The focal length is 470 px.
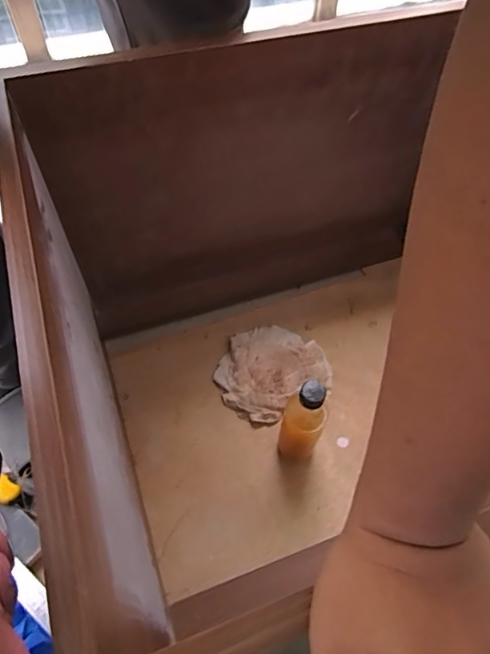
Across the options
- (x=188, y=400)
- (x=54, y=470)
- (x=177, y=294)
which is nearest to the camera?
(x=54, y=470)

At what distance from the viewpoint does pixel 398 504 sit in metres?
0.203

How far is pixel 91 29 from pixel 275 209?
63.5 centimetres

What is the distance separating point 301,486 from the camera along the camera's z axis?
2.222 feet

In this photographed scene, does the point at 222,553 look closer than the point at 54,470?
No

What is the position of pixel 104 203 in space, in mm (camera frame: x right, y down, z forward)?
(-188, -165, 633)

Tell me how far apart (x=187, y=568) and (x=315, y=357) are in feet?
1.208

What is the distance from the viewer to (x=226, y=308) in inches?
33.75

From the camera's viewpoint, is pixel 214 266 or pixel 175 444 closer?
pixel 175 444

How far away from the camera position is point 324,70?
1.940 ft

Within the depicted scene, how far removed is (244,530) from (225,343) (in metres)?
0.292

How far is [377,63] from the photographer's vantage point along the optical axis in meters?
0.610

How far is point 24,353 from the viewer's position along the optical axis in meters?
0.308

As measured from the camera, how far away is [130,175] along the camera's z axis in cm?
61.4

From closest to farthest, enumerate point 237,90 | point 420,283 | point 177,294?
point 420,283 < point 237,90 < point 177,294

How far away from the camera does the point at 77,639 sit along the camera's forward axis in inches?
8.81

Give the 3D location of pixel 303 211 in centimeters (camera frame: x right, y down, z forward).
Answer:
(9.7, -19.0, 77.5)

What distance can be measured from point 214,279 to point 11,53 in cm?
63.6

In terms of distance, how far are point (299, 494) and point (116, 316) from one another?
1.339 ft

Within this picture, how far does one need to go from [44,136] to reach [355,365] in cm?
54.5

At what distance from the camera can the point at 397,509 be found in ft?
0.670

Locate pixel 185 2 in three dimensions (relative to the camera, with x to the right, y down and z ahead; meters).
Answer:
(-0.065, -0.351, 0.512)
